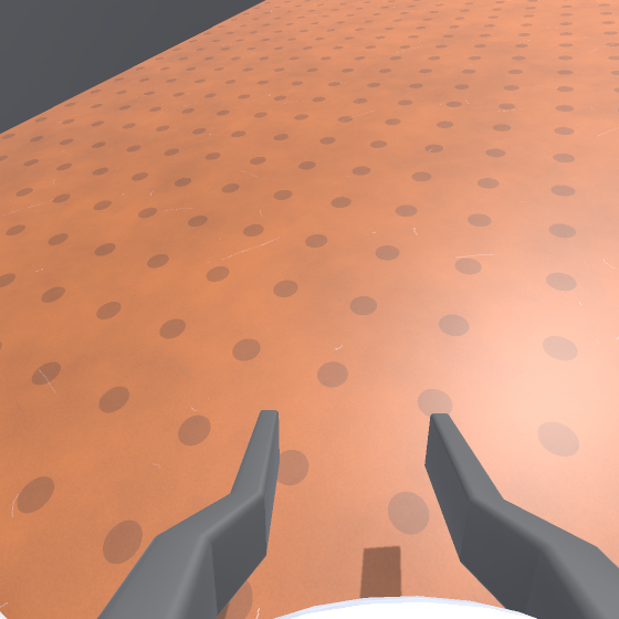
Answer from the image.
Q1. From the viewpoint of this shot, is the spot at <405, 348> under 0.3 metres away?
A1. yes

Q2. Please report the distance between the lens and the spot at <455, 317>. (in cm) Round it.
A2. 18 centimetres

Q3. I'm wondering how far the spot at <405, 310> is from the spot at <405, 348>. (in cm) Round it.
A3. 2 centimetres

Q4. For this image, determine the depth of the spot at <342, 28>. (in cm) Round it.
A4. 56 centimetres

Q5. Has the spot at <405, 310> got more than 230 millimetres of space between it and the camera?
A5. no

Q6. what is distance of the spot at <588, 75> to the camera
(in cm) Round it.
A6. 35 centimetres

